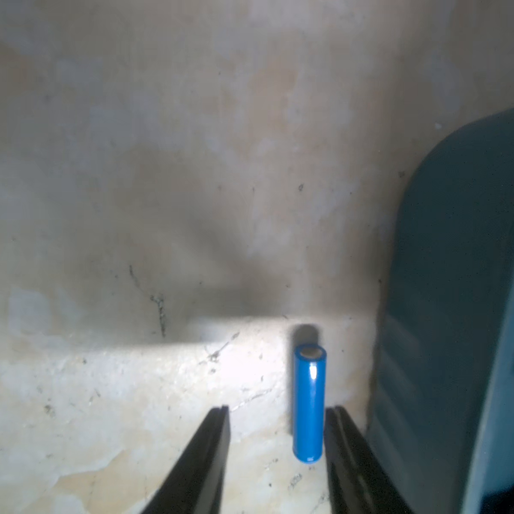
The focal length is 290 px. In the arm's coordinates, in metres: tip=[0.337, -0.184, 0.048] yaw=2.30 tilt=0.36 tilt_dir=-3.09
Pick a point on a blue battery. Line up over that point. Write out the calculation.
Blue battery: pixel (310, 400)
Where the gripper would land: (269, 364)
Gap right in the picture ≈ 0.016 m
Gap up in the picture ≈ -0.011 m
Picture right, in the arm's axes = (cos(yaw), sin(yaw)) = (cos(2.30), sin(2.30)) = (-0.666, 0.746)
Picture up, in the arm's axes = (-sin(yaw), cos(yaw)) = (-0.746, -0.666)
Move = gap right × picture right + gap up × picture up = 0.016 × (-0.666, 0.746) + (-0.011) × (-0.746, -0.666) = (-0.002, 0.019) m
New position = tip + move = (0.337, -0.184) + (-0.002, 0.019) = (0.335, -0.165) m
Distance to move = √((-0.002)² + 0.019²) = 0.019 m
Already lined up (within 0.02 m)? 0.019 < 0.02, so yes
